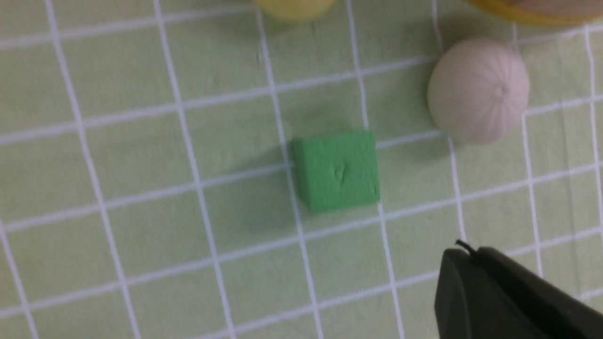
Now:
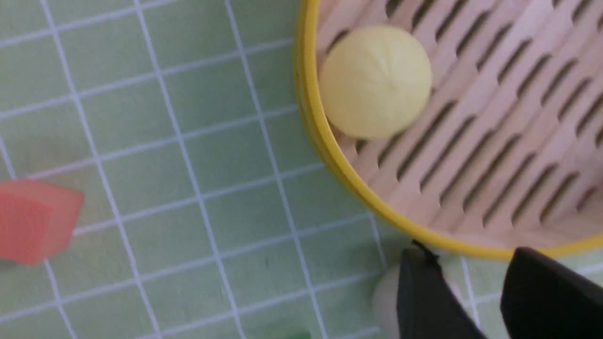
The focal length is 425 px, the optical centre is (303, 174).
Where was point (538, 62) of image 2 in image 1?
out of view
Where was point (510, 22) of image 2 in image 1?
out of view
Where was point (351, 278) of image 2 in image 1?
[403, 61]
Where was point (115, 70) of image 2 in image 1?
out of view
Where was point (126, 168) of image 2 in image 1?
out of view
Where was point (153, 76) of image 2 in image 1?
out of view
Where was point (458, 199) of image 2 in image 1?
out of view
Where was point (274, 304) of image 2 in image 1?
[317, 82]
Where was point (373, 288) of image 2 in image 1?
[426, 76]
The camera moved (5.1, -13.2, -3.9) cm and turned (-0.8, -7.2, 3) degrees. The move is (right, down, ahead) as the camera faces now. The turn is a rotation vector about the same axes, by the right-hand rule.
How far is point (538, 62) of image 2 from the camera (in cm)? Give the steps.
Match in image 1: out of view, so can't triangulate
Depth by eye ≈ 23.6 cm
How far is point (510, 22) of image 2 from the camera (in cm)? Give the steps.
Match in image 1: out of view, so can't triangulate
Depth by eye ≈ 22.7 cm
